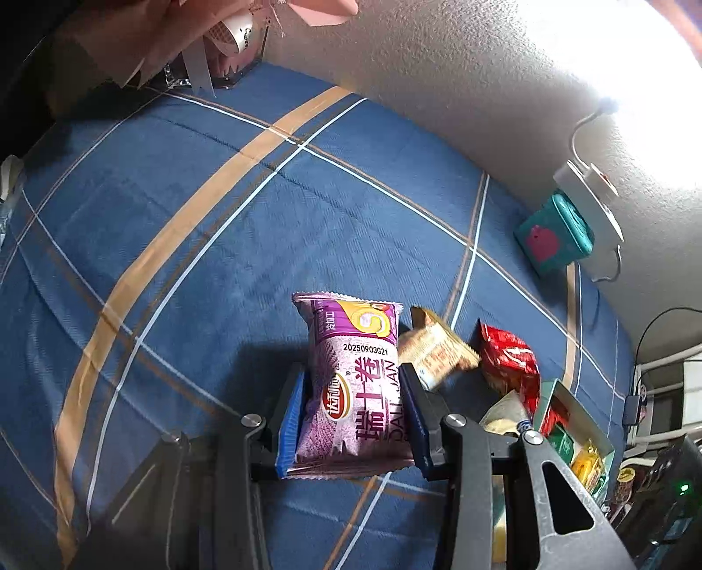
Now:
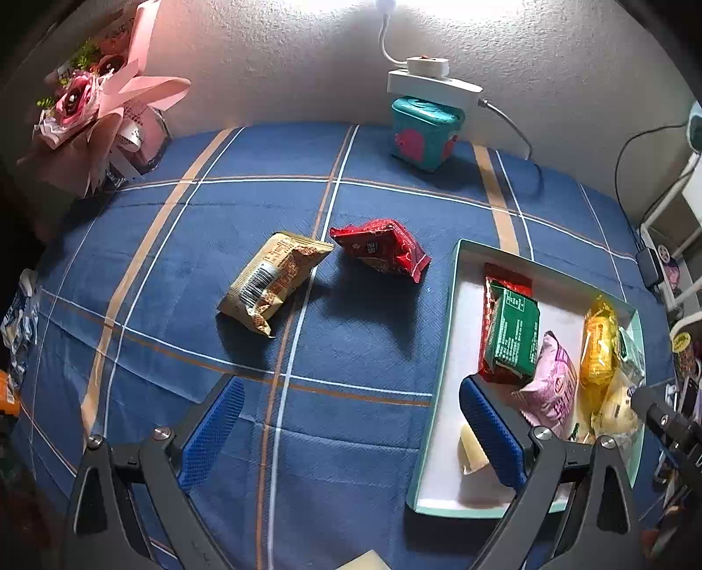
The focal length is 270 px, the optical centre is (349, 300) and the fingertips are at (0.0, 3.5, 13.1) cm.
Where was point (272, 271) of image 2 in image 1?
[432, 385]
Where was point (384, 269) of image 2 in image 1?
[496, 387]
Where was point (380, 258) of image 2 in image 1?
[504, 379]
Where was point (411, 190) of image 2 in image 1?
[527, 295]
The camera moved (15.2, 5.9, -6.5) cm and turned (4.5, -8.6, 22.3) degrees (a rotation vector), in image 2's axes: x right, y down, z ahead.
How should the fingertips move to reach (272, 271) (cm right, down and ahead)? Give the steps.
Same point in image 1: (432, 385)
Lens distortion: small
With the camera's turn undone = (432, 385) rotated by (-4.5, 8.6, -22.3) degrees = (514, 365)
Shift in x = 514 - 272 = 242 px
Pixels from centre = 514 - 349 = 165 px
Depth = (focal length · move right - pixels from centre · move ahead) / shift = (270 · 15.2 - 165 · (-6.5)) / 242 = (4104 - (-1072.5)) / 242 = 5176.5 / 242 = 21.4 cm
Right of the camera ≈ -6.3 cm
Down from the camera ≈ -2.4 cm
From the fingertips = (right, down, depth) - fingertips = (-6.3, -2.4, 21.4) - (0.0, 3.5, 13.1) = (-6.3, -5.9, 8.3) cm
Would the fingertips close on that exact spot? no
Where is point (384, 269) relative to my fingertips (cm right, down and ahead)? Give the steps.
Same point in image 1: (496, 387)
Lens distortion: too large to triangulate
Estimated depth ≈ 23.9 cm
Right of the camera = (x - centre x) · depth / focal length = (384 - 349) · 23.9 / 270 = 3.1 cm
Down from the camera = (y - centre y) · depth / focal length = (269 - 300) · 23.9 / 270 = -2.7 cm
From the fingertips = (right, down, depth) - fingertips = (3.1, -2.7, 23.9) - (0.0, 3.5, 13.1) = (3.1, -6.2, 10.8) cm
Would the fingertips close on that exact spot? no
